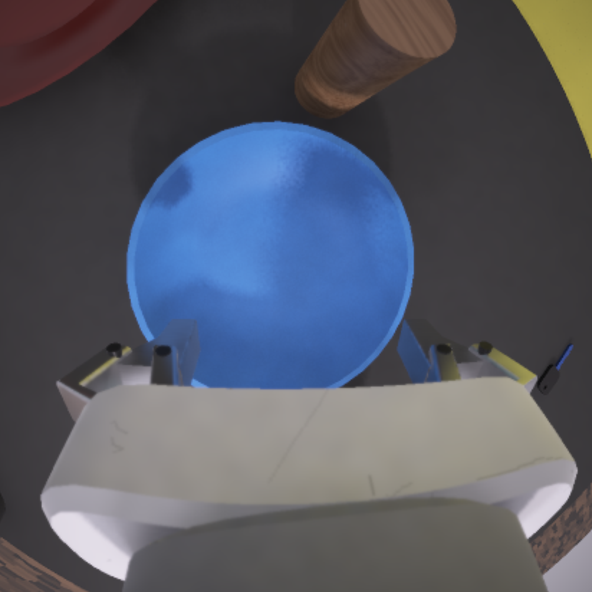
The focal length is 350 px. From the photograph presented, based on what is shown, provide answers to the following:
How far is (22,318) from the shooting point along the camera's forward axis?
13.9cm

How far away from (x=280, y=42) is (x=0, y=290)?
181 millimetres

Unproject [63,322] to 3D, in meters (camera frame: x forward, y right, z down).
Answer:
(0.145, -0.112, 0.014)

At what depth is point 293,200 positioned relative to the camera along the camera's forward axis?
0.148 m

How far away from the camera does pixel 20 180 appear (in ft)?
0.401

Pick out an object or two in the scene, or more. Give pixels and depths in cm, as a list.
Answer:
- cylinder (375, 40): 6.9 cm
- bowl (273, 257): 15.3 cm
- key (552, 372): 22.0 cm

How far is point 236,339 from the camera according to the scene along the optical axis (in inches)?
6.17

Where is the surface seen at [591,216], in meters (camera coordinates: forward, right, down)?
(0.195, 0.223, -0.056)

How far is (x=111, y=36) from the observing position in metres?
0.096

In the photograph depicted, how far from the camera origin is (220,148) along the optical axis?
11.9cm

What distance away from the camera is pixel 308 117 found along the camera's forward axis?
143mm

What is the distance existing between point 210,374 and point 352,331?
6.6 centimetres

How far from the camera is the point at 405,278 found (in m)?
0.143
